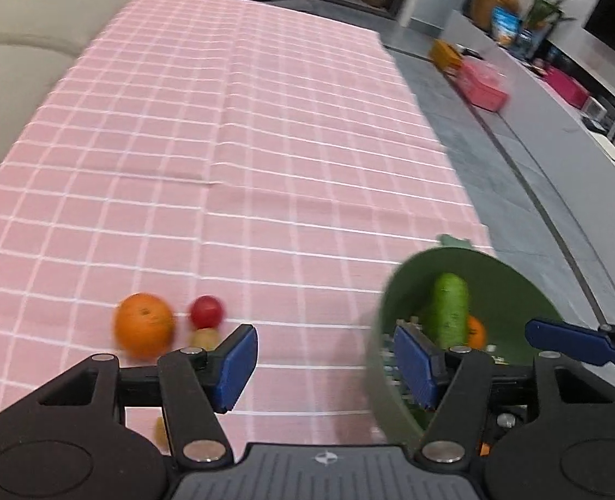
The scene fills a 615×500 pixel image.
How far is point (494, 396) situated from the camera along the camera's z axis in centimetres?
8.8

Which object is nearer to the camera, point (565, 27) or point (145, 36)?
point (145, 36)

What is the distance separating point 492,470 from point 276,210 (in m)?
0.36

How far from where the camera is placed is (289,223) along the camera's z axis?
0.40 meters

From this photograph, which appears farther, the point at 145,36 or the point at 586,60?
the point at 586,60

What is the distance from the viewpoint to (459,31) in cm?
225.9

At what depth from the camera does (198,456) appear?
0.201 feet

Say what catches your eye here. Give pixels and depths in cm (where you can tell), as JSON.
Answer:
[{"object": "small red fruit", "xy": [206, 311], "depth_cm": 28.3}, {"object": "small orange", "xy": [476, 332]}, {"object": "cucumber", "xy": [452, 308], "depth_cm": 29.6}, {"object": "brown kiwi", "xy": [206, 338], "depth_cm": 27.2}, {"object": "pink checked tablecloth", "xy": [236, 133], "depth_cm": 46.6}, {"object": "green bowl", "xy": [389, 308]}]

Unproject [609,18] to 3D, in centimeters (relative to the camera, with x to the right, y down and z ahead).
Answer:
(139.4, -107.1, 125.9)

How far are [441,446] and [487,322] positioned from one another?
1.042ft

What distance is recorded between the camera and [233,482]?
0.05 meters

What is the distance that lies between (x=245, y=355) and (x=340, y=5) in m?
3.08

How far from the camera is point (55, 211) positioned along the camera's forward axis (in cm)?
32.5

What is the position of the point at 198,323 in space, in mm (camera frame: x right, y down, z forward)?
(-78, 53, 281)

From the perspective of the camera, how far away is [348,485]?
54 millimetres

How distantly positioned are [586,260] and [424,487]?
1.57 meters

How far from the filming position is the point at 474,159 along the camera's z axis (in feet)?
4.84

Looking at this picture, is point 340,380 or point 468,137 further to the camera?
point 468,137
